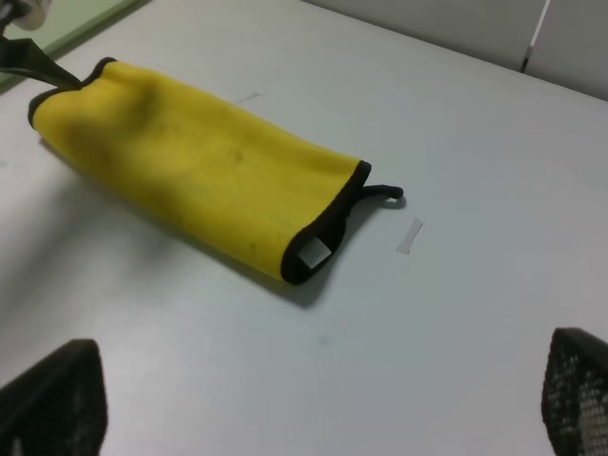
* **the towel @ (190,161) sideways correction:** Left by 0.098 m
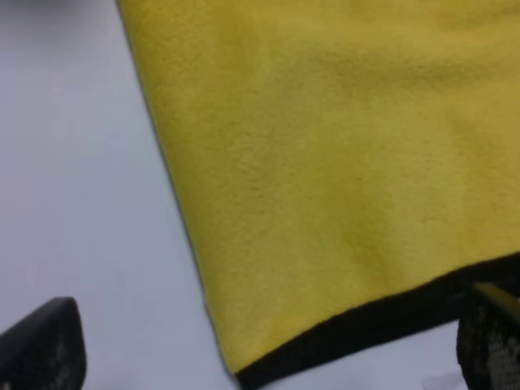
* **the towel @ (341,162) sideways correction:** Right by 0.030 m
